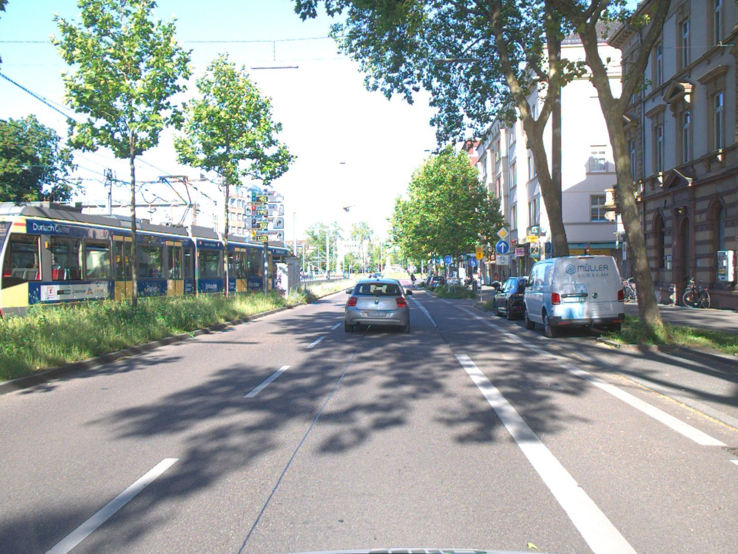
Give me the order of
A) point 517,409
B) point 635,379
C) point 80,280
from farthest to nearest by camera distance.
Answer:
point 80,280, point 635,379, point 517,409

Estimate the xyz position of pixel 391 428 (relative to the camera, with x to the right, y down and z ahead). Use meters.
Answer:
(0.22, 1.45, 7.48)

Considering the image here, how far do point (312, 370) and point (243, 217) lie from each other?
78.3 ft

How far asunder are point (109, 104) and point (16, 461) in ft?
44.3

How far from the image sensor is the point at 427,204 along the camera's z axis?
55278 mm

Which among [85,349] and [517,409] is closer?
[517,409]

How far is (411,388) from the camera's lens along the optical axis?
10.2 m

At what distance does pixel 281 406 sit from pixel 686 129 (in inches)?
1107

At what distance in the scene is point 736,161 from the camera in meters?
25.9

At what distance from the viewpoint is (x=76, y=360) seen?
11959mm

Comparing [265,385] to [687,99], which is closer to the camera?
[265,385]

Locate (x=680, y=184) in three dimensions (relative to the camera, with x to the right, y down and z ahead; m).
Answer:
(13.00, -3.66, 30.71)

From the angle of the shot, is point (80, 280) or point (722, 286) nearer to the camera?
point (80, 280)

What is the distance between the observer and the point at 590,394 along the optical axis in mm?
9641

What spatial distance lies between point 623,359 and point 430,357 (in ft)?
11.6

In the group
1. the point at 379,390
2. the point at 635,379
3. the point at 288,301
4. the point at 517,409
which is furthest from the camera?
the point at 288,301

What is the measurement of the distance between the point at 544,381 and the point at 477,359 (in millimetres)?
2620

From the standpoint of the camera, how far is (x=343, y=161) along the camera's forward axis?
48.3 metres

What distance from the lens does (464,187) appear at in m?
53.3

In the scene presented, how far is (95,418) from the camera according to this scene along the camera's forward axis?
7.92m

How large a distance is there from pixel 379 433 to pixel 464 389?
126 inches

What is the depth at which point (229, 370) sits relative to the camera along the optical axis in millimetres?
11932

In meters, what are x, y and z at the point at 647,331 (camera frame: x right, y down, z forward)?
(5.97, 1.12, 15.84)
